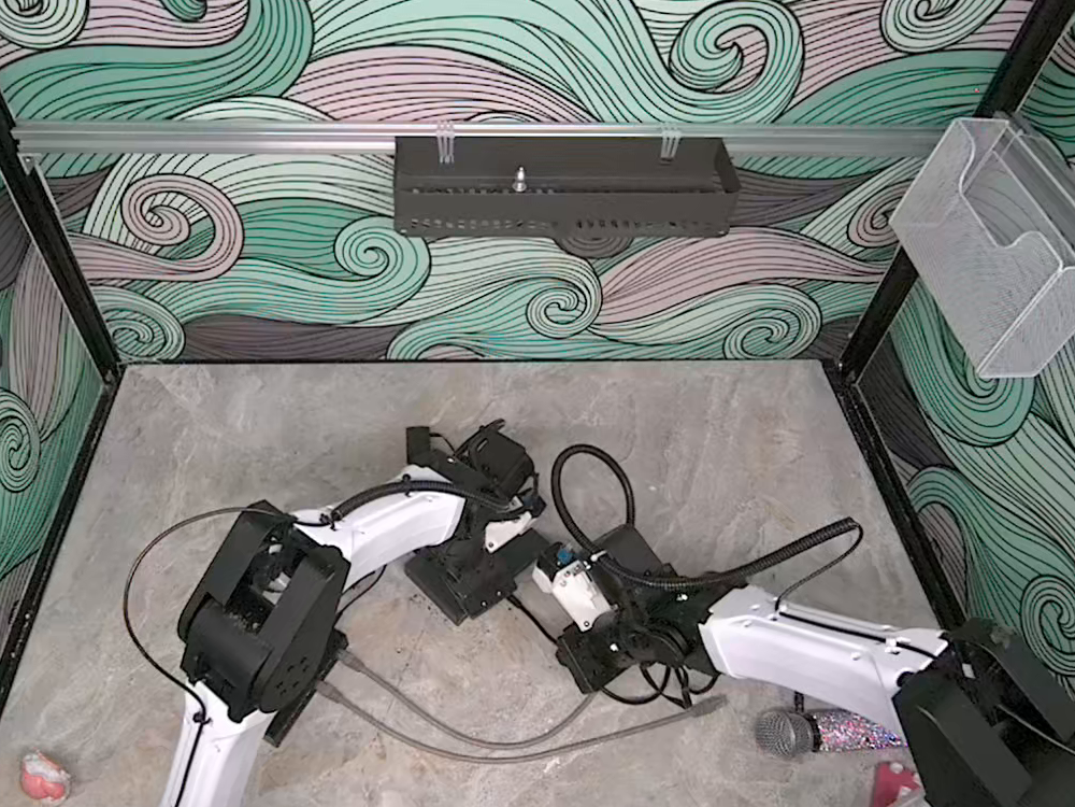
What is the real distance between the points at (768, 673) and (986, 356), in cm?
48.7
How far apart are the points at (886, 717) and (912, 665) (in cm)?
4.1
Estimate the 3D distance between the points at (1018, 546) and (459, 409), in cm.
73.4
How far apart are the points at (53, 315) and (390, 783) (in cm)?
80.0
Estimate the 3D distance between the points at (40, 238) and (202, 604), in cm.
74.5
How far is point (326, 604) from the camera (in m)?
0.55
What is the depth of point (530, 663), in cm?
92.6
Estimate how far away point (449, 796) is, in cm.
82.5
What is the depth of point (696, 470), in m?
1.12
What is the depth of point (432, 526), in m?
0.69
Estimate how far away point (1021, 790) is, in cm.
44.0
